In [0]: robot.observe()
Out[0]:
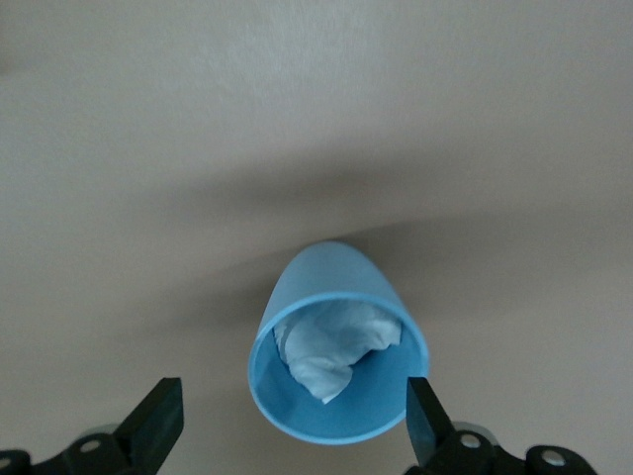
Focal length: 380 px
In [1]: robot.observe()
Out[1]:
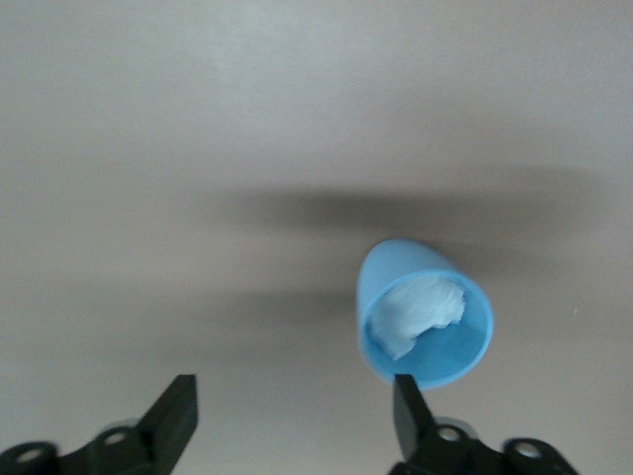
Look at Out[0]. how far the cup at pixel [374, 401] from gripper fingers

about 5.9cm

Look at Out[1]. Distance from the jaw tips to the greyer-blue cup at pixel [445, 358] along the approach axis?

about 9.0cm

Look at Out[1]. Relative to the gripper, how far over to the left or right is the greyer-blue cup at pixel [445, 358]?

9.4cm right

